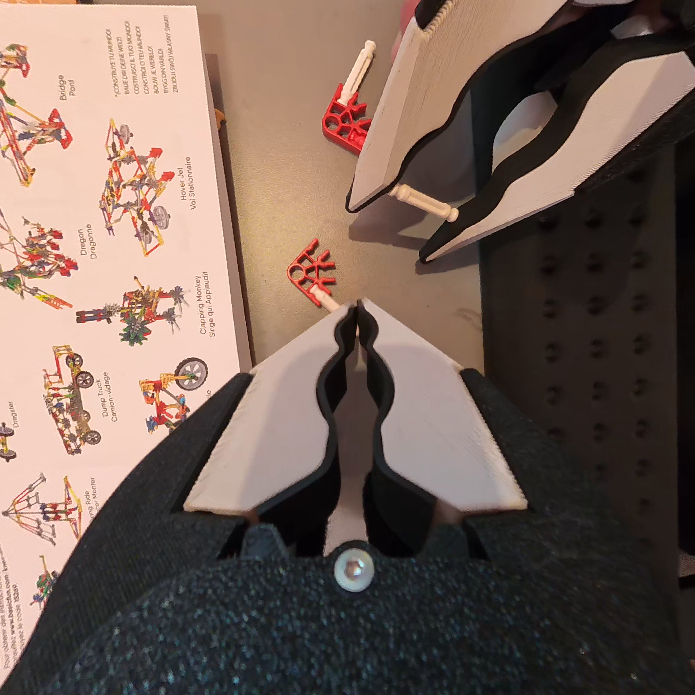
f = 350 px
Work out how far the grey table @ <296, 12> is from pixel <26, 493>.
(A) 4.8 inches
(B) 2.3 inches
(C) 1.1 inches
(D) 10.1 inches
D
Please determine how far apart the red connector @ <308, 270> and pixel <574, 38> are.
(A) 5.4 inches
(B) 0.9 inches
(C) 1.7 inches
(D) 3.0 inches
A
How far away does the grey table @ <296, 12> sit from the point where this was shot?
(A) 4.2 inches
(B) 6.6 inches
B
